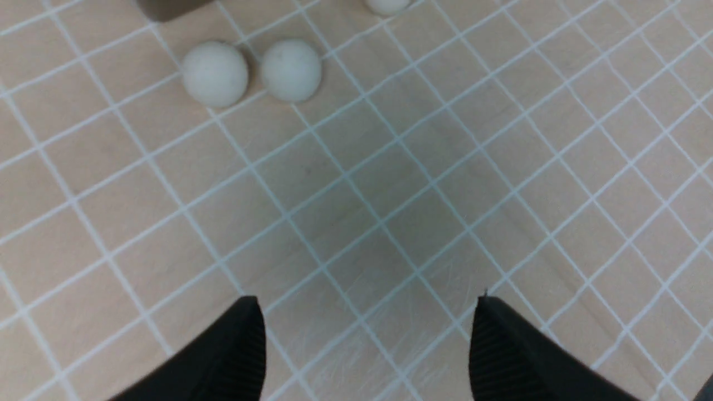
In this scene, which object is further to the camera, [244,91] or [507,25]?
[507,25]

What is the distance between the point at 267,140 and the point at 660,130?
1.019ft

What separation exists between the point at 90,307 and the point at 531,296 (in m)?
0.270

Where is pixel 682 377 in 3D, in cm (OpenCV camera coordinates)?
(22.0, 11.7, 34.3)

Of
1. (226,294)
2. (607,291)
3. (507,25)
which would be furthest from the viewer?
(507,25)

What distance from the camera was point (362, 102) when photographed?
357 millimetres

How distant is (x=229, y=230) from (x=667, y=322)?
30.6 cm

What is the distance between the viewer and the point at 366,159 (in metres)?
0.344

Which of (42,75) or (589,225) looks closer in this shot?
(42,75)

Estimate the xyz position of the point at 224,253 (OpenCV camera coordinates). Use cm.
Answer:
(-8.2, 2.8, 30.5)

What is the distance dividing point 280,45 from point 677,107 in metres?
0.327

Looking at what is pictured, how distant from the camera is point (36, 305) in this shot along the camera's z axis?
27.5 cm

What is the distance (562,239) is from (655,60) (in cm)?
19.4

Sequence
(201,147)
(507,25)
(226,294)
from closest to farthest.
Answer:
(226,294), (201,147), (507,25)

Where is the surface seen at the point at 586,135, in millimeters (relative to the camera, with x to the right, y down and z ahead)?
(174, -55, 388)

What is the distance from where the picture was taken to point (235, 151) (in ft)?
1.072

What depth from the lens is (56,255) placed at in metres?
0.286

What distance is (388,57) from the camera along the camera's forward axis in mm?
373

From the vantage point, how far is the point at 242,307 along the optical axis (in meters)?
0.108

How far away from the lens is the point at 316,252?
316mm

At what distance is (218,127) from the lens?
32.9cm

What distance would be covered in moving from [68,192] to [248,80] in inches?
5.18

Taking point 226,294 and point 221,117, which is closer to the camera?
point 226,294
